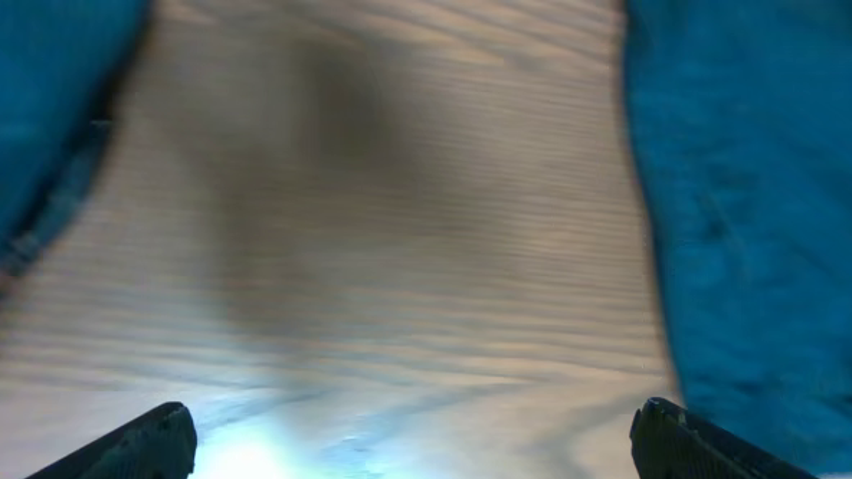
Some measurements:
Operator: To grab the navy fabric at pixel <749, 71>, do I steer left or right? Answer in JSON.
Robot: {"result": "right"}
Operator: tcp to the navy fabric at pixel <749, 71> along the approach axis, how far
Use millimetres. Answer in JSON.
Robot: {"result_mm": 273}
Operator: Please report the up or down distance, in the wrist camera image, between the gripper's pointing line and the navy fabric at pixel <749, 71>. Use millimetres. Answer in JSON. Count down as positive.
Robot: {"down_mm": -49}
